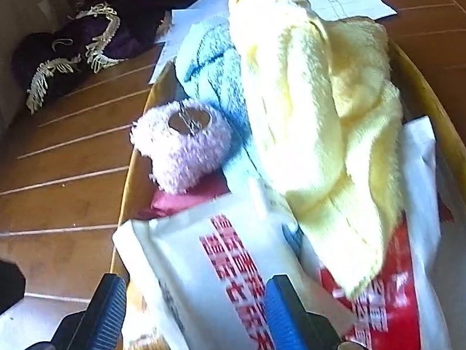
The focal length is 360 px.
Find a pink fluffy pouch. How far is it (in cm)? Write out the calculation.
Location: (184, 137)
Edge pixels: (151, 162), (219, 113)
Size in the image = √((219 - 151)² + (162 - 113)²) = 84 px
Real size ≈ 4.4 cm
Distance = focal length · real size / size in the image = 360 · 4.4 / 84 = 18.9 cm
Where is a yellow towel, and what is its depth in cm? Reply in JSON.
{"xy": [320, 97], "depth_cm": 13.1}
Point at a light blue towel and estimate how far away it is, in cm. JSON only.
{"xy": [207, 57], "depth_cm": 20.5}
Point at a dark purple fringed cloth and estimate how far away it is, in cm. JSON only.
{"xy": [112, 26], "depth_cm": 48.1}
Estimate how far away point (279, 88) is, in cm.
13.9
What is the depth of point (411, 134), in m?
0.133
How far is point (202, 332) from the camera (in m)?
0.118
